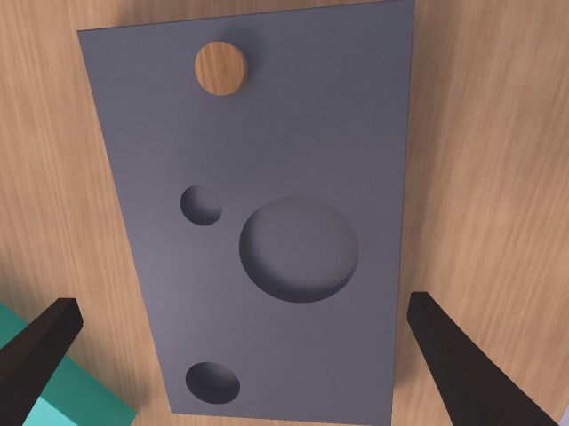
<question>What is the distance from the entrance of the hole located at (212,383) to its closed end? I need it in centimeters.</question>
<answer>1</answer>
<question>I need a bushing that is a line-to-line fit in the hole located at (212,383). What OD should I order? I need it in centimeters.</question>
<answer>3</answer>
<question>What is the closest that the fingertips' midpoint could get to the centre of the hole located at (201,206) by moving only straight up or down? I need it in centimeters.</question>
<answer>3</answer>
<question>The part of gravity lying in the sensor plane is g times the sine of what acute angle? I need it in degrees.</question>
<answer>23</answer>
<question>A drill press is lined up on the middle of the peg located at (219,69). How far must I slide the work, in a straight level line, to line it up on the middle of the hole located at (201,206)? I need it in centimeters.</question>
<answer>5</answer>
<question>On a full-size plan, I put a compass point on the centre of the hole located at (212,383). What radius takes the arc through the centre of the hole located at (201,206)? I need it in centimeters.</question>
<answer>9</answer>
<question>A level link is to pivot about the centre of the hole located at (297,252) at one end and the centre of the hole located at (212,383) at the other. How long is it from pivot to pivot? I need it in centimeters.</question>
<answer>9</answer>
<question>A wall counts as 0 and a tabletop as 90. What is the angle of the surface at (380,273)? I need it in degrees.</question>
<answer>90</answer>
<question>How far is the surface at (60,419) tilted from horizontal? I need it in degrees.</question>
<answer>0</answer>
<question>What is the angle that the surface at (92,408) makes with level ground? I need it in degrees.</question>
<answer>90</answer>
